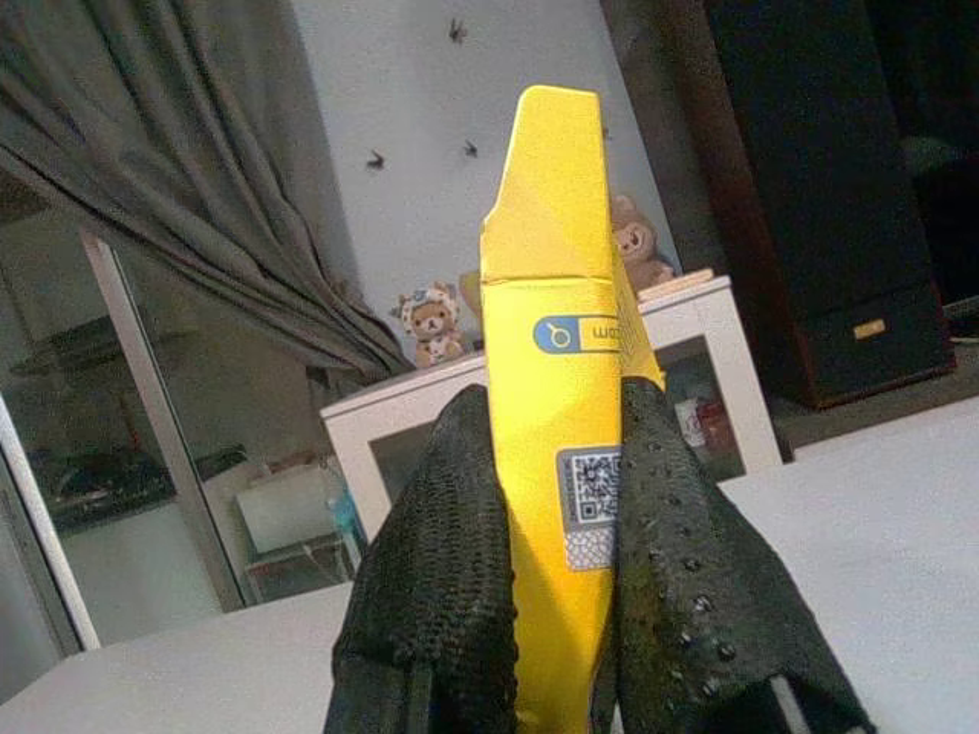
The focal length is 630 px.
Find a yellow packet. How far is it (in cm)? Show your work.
Location: (559, 305)
Endpoints: (552, 87), (596, 665)
Span in the image = sqrt((596 - 552)^2 + (665 - 87)^2) = 580 px
Real span: about 7.8 cm
Depth = focal length * real span / span in the image = 630 * 7.8 / 580 = 8.5 cm
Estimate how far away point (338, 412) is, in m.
1.087
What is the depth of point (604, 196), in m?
0.089
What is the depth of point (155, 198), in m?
1.292
